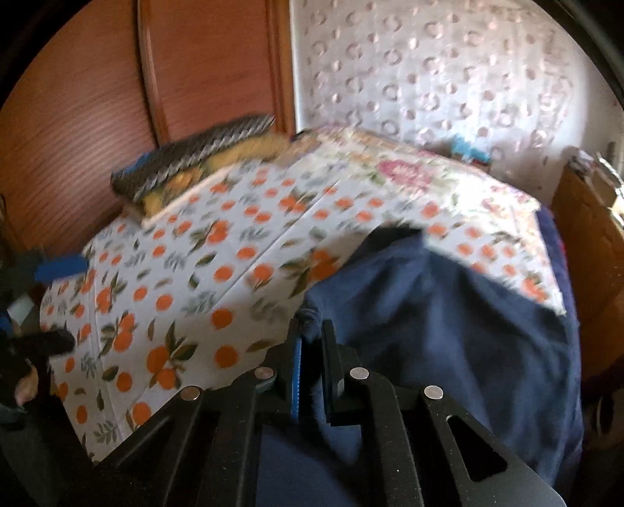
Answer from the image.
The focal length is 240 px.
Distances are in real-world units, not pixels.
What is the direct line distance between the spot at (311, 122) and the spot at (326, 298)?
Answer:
Roughly 220.7 centimetres in a straight line.
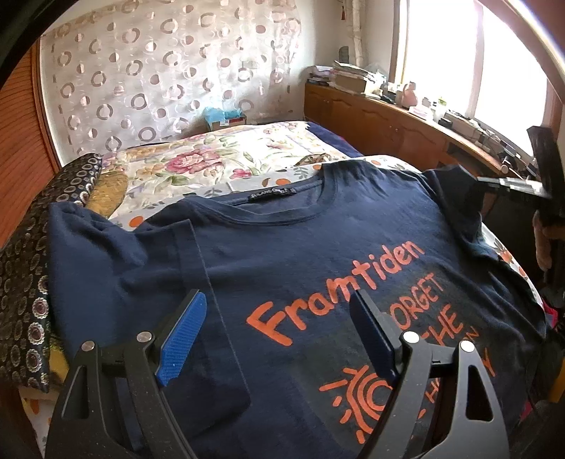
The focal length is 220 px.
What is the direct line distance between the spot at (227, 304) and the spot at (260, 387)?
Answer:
Roughly 6.7 centimetres in a straight line.
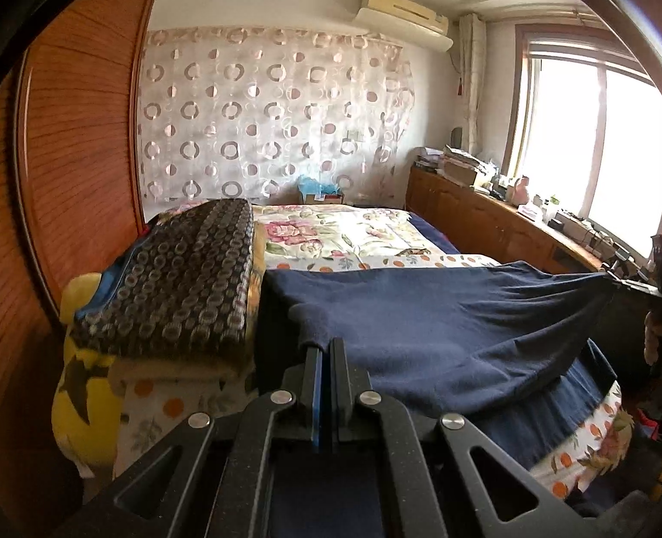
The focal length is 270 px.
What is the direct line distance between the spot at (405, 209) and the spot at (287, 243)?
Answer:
Roughly 165.1 centimetres in a straight line.
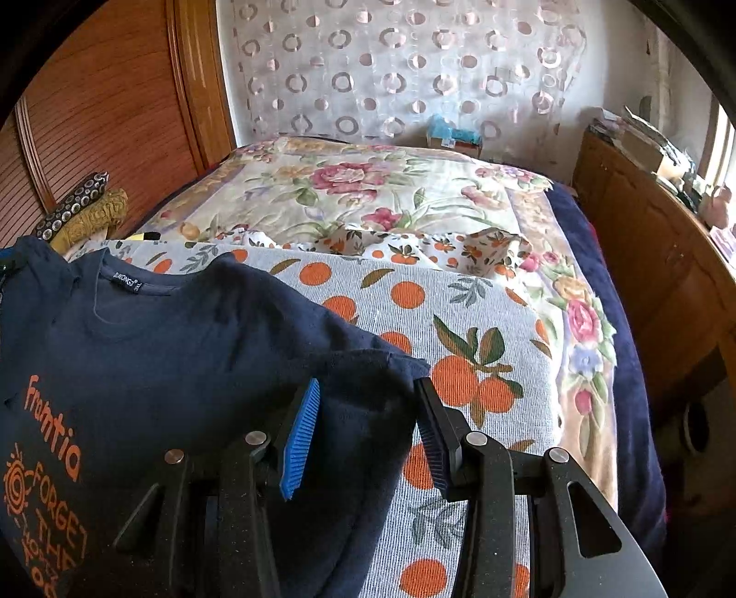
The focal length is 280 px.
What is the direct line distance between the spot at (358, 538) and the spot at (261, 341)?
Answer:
Roughly 10.0 centimetres in a straight line.
